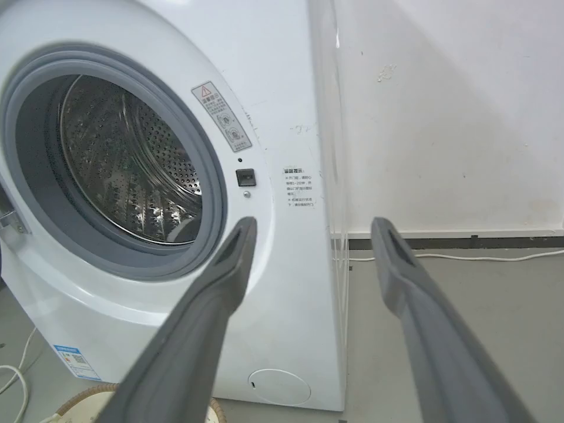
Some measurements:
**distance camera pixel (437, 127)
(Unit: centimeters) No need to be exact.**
Around 74cm

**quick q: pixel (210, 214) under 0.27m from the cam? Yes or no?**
No

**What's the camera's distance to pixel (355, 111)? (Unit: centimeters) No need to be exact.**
Around 78cm

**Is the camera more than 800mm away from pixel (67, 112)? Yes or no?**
No

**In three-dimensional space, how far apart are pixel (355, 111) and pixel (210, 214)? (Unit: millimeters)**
Around 568mm

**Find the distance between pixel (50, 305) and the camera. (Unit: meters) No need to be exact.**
Around 0.55m

